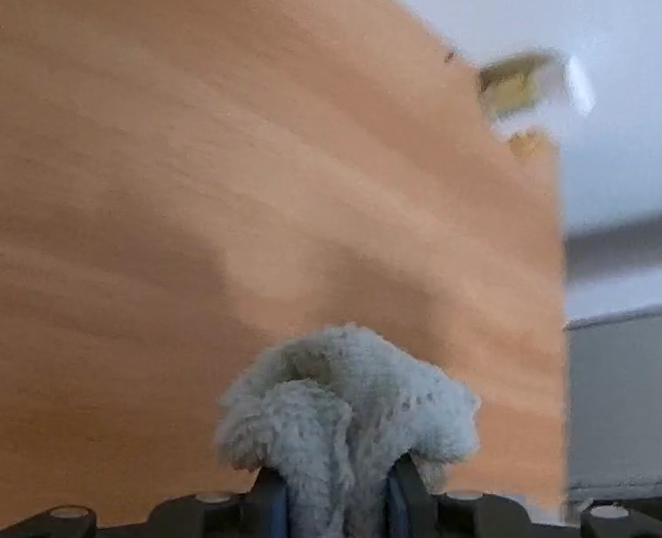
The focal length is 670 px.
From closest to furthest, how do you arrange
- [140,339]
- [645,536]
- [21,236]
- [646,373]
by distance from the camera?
[645,536]
[21,236]
[140,339]
[646,373]

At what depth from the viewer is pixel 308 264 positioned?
1.002 feet

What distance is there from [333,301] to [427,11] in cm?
21.5

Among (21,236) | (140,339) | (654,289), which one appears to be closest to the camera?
(21,236)

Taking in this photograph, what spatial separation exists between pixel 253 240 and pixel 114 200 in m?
0.067

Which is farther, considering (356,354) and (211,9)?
(211,9)

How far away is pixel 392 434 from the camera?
132 millimetres

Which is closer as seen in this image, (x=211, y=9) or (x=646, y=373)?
(x=211, y=9)

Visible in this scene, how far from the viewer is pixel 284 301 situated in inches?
11.40

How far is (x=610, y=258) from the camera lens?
2.437ft

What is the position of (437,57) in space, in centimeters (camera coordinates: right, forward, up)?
(6.9, 42.6, 13.9)

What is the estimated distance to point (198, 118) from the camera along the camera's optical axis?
27.2 cm

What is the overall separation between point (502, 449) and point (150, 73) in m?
0.298

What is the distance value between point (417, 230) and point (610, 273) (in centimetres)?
50.2

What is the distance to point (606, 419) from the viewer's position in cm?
59.7

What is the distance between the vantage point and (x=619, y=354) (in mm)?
613

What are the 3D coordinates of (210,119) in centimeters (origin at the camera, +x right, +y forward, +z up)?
(-5.1, 27.7, 6.3)

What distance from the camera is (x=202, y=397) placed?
250 mm

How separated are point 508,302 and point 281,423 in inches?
13.09

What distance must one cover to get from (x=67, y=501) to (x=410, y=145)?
26.8 centimetres

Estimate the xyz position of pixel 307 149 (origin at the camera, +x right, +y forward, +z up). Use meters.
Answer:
(-0.011, 0.318, 0.057)

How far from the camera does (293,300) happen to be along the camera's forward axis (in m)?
0.293

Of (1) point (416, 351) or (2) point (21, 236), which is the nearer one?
(2) point (21, 236)
